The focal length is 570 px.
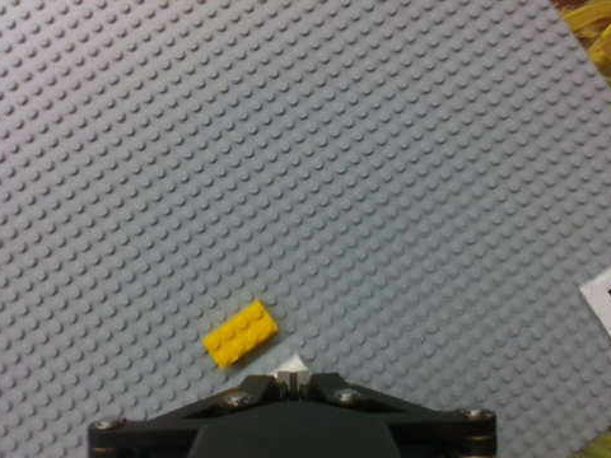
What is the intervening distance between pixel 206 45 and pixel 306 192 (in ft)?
0.28

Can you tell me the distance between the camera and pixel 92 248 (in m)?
0.27

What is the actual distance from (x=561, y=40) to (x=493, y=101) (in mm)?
46

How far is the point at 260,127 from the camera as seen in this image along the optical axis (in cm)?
27.5

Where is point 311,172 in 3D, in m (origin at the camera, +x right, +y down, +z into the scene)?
(0.003, -0.027, 0.276)

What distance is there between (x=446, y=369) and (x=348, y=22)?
174 millimetres

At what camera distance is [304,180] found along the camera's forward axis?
0.905ft

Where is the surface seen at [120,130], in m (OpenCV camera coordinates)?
(-0.087, -0.046, 0.270)

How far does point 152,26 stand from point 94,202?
8.8 centimetres

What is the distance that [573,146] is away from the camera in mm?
283

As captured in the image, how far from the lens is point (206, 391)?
10.69 inches

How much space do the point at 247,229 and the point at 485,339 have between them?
0.13 metres

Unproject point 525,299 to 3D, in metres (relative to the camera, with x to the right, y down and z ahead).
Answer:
(0.107, 0.034, 0.281)

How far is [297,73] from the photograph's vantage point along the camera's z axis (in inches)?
10.77

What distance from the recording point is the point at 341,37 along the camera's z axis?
27.6 centimetres

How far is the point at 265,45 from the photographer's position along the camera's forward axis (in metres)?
0.27

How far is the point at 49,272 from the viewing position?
0.886 ft
